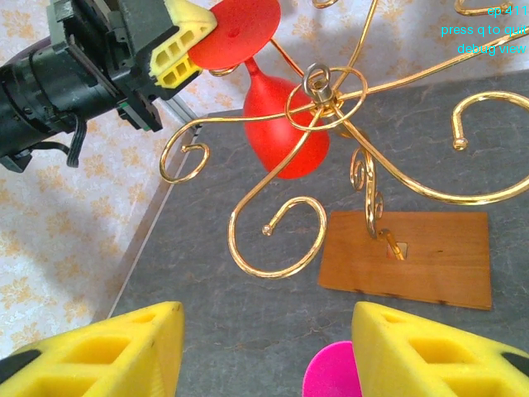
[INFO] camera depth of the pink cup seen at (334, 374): 30.2 cm
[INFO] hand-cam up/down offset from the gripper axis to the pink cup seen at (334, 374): Down 21.0 cm
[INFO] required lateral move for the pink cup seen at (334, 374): Right
